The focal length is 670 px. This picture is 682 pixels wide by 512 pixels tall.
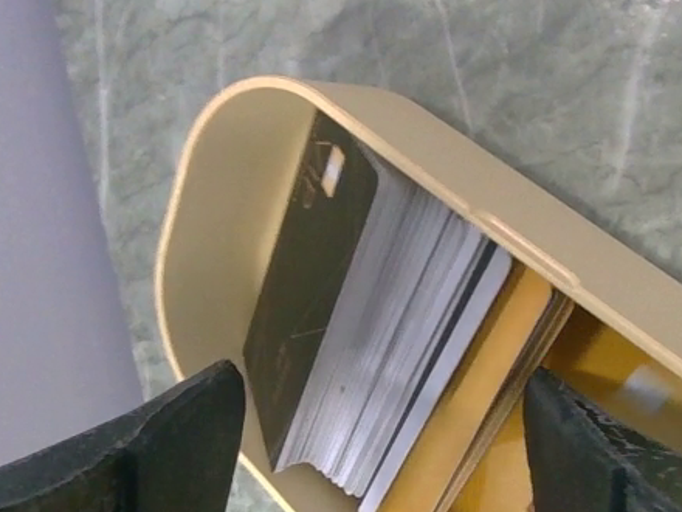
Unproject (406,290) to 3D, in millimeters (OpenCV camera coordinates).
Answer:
(14, 7, 142)

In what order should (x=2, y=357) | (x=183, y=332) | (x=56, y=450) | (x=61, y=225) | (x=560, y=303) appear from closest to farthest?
1. (x=56, y=450)
2. (x=560, y=303)
3. (x=183, y=332)
4. (x=2, y=357)
5. (x=61, y=225)

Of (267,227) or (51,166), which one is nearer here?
(267,227)

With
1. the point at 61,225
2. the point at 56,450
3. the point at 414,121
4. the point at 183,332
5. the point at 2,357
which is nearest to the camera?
the point at 56,450

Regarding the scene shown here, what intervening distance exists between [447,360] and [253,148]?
8.1 centimetres

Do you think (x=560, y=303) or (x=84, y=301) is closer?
(x=560, y=303)

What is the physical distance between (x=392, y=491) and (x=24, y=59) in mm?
259

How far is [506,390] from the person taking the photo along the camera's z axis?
13.6 centimetres

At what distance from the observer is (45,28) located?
32.1 cm

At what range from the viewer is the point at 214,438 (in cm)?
12.8

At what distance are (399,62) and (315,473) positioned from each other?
0.114 m

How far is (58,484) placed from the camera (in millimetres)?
83

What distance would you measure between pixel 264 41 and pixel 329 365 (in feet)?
0.368

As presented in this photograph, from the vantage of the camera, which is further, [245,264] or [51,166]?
[51,166]

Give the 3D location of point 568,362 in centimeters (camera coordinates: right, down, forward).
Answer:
(5.2, 2.4, 14.8)

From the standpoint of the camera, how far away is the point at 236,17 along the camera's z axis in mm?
225

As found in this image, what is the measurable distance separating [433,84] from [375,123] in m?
0.045

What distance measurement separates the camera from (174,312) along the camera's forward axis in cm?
20.1

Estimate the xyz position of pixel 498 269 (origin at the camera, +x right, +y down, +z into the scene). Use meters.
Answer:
(0.031, 0.003, 0.128)

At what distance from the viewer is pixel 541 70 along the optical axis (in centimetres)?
15.7

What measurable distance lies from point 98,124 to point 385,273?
0.193 m

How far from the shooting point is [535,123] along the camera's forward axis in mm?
159

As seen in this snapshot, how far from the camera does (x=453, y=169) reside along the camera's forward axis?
0.134 meters
